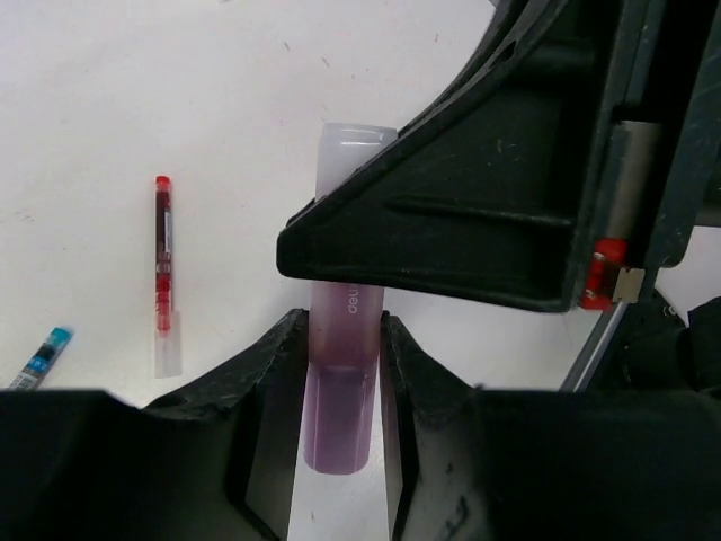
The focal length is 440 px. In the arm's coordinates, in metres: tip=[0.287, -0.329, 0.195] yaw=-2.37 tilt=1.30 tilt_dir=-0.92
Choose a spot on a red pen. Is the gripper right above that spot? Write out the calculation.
Red pen: at (169, 366)
Where the gripper would land: (342, 324)
Gap right in the picture ≈ -0.052 m
Gap up in the picture ≈ 0.011 m, ignoring height (the point only appears below the landing spot because of the viewpoint)
Picture right, in the arm's axes = (cos(yaw), sin(yaw)) = (cos(-2.37), sin(-2.37)) = (-0.717, -0.697)
Picture up, in the arm's axes = (-sin(yaw), cos(yaw)) = (0.697, -0.717)
Move = gap right * picture right + gap up * picture up = -0.052 * (-0.717, -0.697) + 0.011 * (0.697, -0.717) = (0.045, 0.028) m
Target = tip + move = (0.287, -0.329) + (0.045, 0.028) = (0.332, -0.301) m
Distance to move = sqrt(0.045^2 + 0.028^2) = 0.053 m
Lined up (within 0.02 m)? 0.053 >= 0.02, so no
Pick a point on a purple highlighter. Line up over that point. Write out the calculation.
Purple highlighter: at (344, 338)
Where the gripper would land: (342, 324)
Gap right in the picture ≈ 0.001 m
Gap up in the picture ≈ -0.005 m
Picture right, in the arm's axes = (cos(yaw), sin(yaw)) = (cos(-2.37), sin(-2.37)) = (-0.717, -0.697)
Picture up, in the arm's axes = (-sin(yaw), cos(yaw)) = (0.697, -0.717)
Move = gap right * picture right + gap up * picture up = 0.001 * (-0.717, -0.697) + (-0.005) * (0.697, -0.717) = (-0.004, 0.003) m
Target = tip + move = (0.287, -0.329) + (-0.004, 0.003) = (0.283, -0.326) m
Distance to move = sqrt((-0.004)^2 + 0.003^2) = 0.005 m
Lined up before moving (within 0.02 m)? 0.005 < 0.02, so yes
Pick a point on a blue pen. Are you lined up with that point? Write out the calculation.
Blue pen: at (38, 365)
Where the gripper would land: (342, 324)
Gap right in the picture ≈ -0.122 m
Gap up in the picture ≈ 0.004 m
Picture right, in the arm's axes = (cos(yaw), sin(yaw)) = (cos(-2.37), sin(-2.37)) = (-0.717, -0.697)
Picture up, in the arm's axes = (-sin(yaw), cos(yaw)) = (0.697, -0.717)
Move = gap right * picture right + gap up * picture up = -0.122 * (-0.717, -0.697) + 0.004 * (0.697, -0.717) = (0.090, 0.082) m
Target = tip + move = (0.287, -0.329) + (0.090, 0.082) = (0.377, -0.247) m
Distance to move = sqrt(0.090^2 + 0.082^2) = 0.122 m
Lined up (within 0.02 m)? 0.122 >= 0.02, so no
